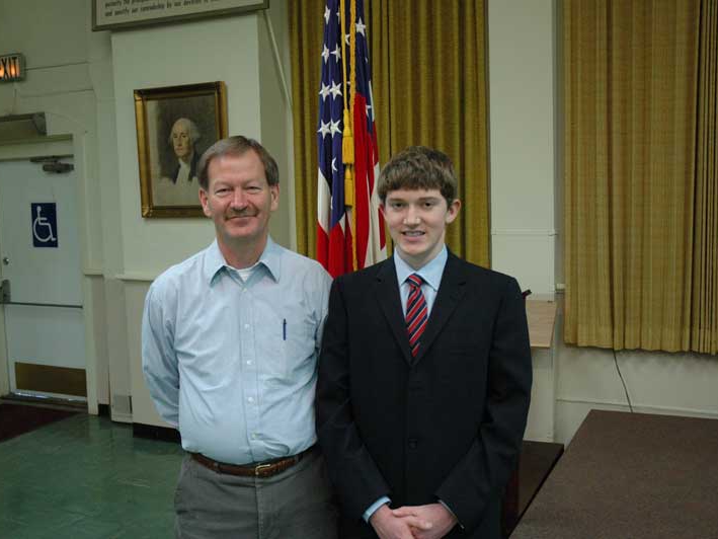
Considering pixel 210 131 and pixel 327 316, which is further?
pixel 210 131

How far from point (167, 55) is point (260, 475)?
12.5 feet

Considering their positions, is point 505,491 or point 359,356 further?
point 505,491

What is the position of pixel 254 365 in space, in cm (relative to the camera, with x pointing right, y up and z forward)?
(-27, -25, 174)

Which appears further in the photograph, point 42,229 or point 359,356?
point 42,229

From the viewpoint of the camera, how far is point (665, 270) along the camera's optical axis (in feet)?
12.6

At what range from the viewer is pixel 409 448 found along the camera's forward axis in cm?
164

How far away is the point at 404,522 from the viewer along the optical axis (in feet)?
5.26

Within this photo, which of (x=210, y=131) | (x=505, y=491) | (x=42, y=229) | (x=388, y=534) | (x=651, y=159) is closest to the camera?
(x=388, y=534)

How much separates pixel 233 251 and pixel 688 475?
206 cm

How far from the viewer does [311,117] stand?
470 cm

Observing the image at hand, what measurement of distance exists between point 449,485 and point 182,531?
73 cm

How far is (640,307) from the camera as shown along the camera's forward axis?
155 inches

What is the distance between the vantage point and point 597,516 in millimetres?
2320

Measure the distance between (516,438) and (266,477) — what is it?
2.11 feet

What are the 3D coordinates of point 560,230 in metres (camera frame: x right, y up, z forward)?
(1.24, 0.24, 4.12)

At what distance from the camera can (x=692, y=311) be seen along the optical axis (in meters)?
3.82

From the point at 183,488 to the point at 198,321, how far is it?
0.45 m

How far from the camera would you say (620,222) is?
390cm

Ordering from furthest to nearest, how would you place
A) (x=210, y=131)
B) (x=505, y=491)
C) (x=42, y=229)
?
1. (x=42, y=229)
2. (x=210, y=131)
3. (x=505, y=491)

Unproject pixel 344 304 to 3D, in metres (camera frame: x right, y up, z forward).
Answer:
(-0.04, -0.09, 1.74)

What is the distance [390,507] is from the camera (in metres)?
1.68

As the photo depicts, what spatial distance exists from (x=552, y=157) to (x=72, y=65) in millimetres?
3863
